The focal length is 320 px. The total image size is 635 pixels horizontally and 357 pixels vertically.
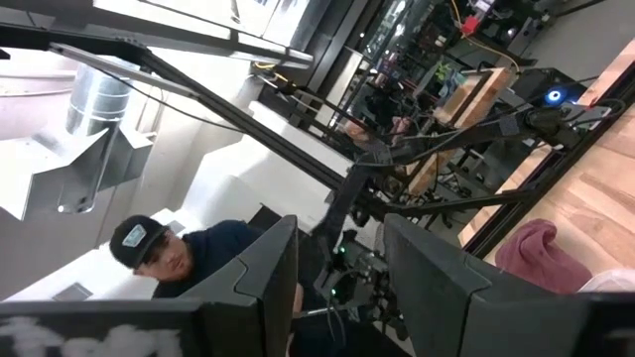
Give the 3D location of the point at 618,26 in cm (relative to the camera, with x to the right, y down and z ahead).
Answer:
(237.0, -117.7, 251.0)

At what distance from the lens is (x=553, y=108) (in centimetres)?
64.8

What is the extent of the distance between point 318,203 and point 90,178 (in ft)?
9.434

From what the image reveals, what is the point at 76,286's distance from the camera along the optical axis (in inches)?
131.75

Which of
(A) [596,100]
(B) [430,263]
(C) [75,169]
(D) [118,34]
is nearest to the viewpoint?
(B) [430,263]

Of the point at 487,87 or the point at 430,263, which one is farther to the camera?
the point at 487,87

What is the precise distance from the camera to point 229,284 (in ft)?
0.200

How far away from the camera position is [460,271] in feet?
0.219

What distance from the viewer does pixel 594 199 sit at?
56.3 cm

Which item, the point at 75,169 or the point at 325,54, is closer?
the point at 75,169

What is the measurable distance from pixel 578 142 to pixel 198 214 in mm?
4512

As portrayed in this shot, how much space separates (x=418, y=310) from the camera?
0.081 metres

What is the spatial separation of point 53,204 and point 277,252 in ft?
8.166

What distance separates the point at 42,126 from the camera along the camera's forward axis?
2286 millimetres

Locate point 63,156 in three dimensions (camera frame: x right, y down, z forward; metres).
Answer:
(-1.538, -0.127, 1.948)

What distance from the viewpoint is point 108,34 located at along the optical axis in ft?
4.301

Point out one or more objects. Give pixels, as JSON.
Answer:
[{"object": "person", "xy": [170, 252]}]

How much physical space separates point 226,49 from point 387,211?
194.6cm
